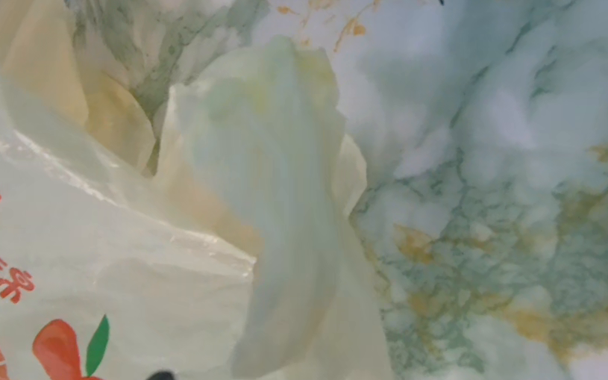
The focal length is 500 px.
The surface at 347,107 is at a depth of 15 cm.
Taking depth into account, the surface at 427,265 and the surface at 1,202 are 15 cm apart.
Depth comparison of the surface at 1,202 and the surface at 491,376: the farther is the surface at 1,202.
By my estimate, the surface at 8,322 is 28 cm from the camera.
The depth gap between the surface at 565,296 and the farther surface at 90,375 is 12 cm.
The distance between the camera and the surface at 427,265 comes out to 14 cm.
